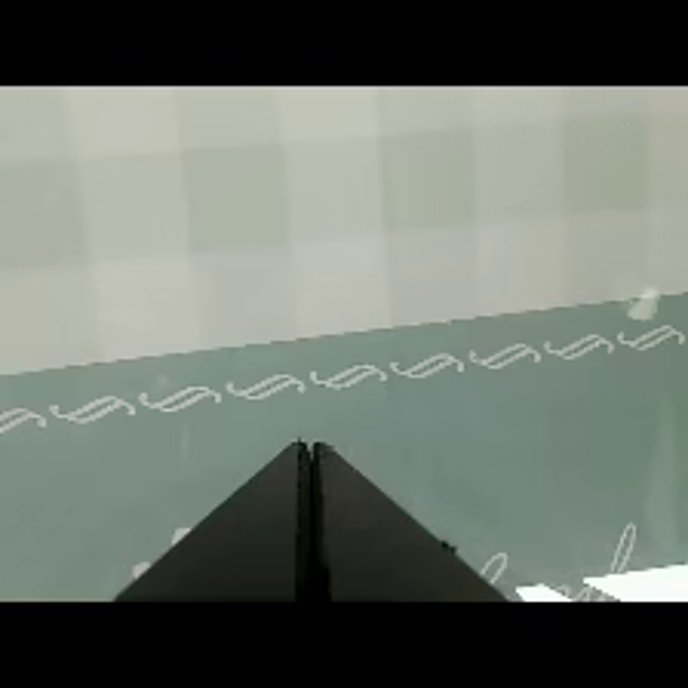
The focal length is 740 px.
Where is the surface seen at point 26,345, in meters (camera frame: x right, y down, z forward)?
(-0.115, -0.004, 0.288)

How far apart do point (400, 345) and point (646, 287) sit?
116 millimetres

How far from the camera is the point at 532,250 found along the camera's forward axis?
0.317 metres

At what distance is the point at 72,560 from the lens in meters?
0.305

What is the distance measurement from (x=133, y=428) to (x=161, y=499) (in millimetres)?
32

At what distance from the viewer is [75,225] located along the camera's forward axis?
0.283 meters

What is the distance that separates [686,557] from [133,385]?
0.895 ft

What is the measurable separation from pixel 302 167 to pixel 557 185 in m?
0.110

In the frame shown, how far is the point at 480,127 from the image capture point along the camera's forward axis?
1.000ft

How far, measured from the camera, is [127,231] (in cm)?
28.7

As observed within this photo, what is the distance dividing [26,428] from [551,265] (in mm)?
229

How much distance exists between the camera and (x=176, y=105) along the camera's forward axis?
0.927 feet

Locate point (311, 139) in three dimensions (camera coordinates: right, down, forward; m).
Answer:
(-0.003, -0.086, 0.293)

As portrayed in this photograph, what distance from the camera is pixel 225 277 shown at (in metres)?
0.296

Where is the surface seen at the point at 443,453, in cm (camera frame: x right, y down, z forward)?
(5.4, 4.3, 32.6)

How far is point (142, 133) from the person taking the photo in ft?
0.925

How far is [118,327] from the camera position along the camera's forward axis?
0.292 m

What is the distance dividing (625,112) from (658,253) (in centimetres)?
6.3
